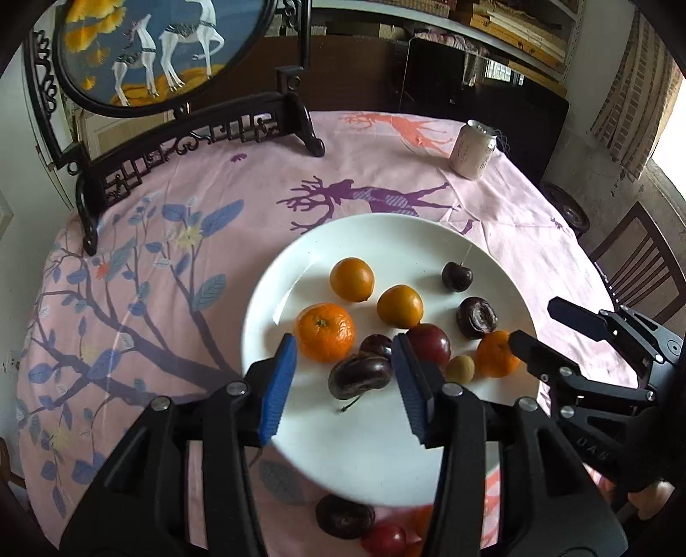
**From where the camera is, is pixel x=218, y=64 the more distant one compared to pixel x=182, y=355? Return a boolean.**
True

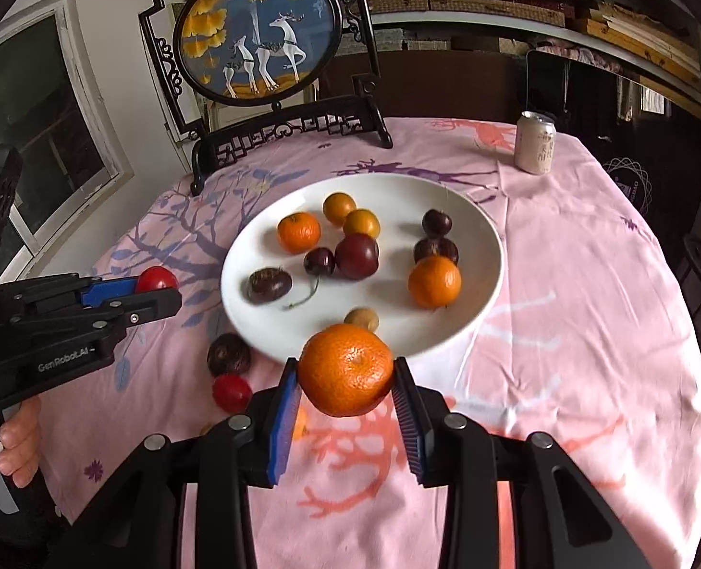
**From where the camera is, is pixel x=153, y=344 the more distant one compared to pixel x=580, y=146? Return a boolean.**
False

